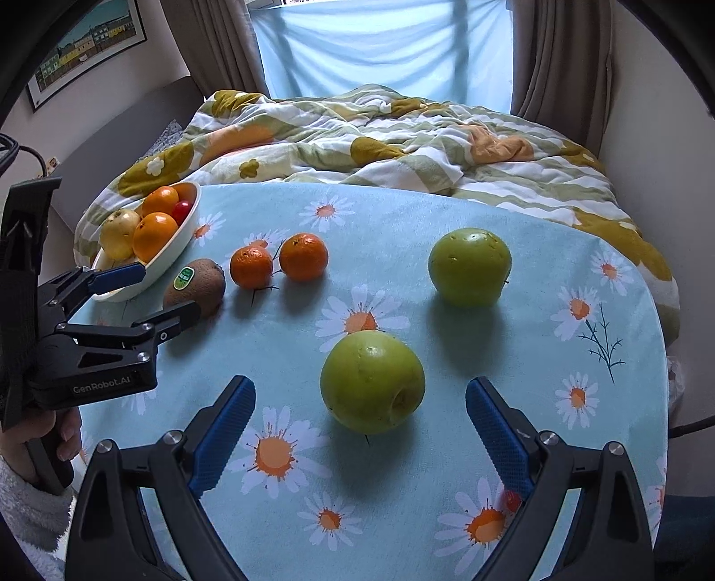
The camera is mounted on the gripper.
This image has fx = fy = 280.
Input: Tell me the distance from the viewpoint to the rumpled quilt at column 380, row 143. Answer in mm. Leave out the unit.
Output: 607
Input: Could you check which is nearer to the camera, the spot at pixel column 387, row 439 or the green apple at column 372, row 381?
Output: green apple at column 372, row 381
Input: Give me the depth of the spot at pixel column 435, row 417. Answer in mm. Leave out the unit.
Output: 148
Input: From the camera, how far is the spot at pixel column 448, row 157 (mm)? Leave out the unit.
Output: 558
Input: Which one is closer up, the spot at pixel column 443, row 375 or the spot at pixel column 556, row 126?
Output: spot at pixel column 443, row 375
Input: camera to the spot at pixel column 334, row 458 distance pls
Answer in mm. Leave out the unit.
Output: 142
